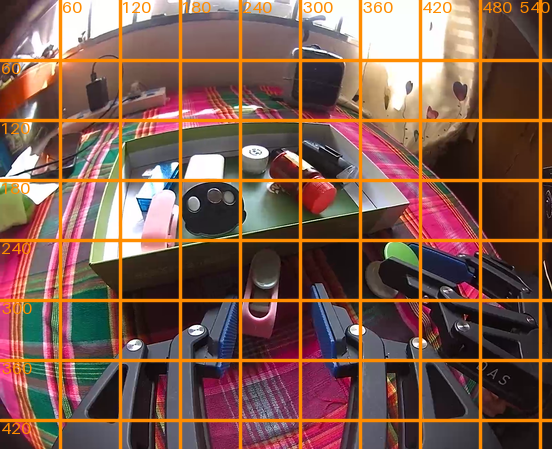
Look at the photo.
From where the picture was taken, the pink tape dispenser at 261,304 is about 10.7 centimetres away.
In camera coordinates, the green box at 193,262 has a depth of 11.0 centimetres.
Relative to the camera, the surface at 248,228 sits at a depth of 15.8 centimetres.
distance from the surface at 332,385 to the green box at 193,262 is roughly 10.7 centimetres
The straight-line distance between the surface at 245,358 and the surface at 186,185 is 13.1 centimetres.
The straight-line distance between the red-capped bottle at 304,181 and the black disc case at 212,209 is 7.3 centimetres.
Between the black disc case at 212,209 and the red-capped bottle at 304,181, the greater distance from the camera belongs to the red-capped bottle.
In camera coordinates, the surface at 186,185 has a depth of 15.5 centimetres.
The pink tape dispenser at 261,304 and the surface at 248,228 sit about 6.7 centimetres from each other.
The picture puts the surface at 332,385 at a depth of 9.8 centimetres.
